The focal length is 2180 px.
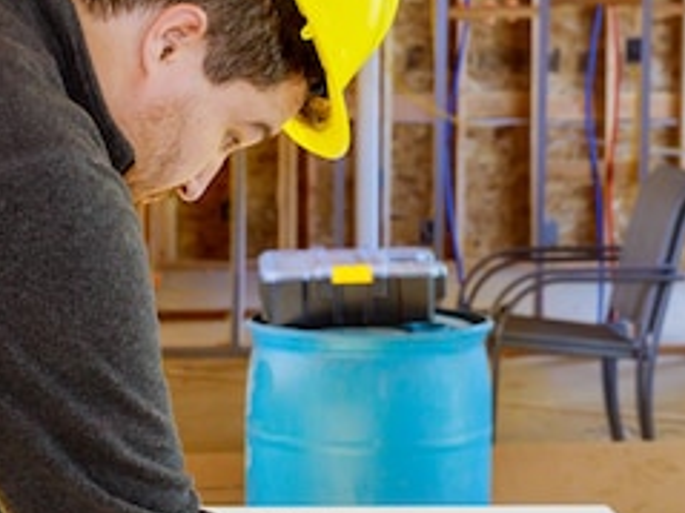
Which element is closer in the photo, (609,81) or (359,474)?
(359,474)

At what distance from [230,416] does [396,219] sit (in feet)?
12.7

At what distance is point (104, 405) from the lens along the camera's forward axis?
138 centimetres

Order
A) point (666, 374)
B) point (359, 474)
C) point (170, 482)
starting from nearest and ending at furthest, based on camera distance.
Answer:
point (170, 482), point (359, 474), point (666, 374)

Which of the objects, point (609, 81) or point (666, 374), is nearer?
point (666, 374)

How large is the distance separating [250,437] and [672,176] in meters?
2.64

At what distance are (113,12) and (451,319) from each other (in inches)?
112

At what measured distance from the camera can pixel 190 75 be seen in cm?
154

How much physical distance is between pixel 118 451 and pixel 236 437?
16.9 ft

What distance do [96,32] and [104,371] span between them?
28 centimetres

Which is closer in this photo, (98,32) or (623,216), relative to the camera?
(98,32)

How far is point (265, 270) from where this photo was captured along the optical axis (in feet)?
14.2

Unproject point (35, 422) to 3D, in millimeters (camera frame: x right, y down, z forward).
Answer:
(-194, 105, 1366)

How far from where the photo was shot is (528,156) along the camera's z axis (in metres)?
10.8

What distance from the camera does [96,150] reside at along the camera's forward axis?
1.40 meters

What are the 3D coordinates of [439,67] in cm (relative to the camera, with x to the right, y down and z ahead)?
(35, -69, 803)

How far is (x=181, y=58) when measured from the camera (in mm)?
1536

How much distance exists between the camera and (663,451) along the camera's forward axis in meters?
4.61

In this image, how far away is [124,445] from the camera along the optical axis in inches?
54.9

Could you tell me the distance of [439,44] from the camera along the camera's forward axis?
7.99 metres

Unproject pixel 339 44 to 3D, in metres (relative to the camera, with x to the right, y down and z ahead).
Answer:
(0.00, -0.16, 1.62)

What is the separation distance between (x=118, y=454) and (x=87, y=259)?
13 cm

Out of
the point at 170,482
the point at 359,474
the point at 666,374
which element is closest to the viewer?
the point at 170,482
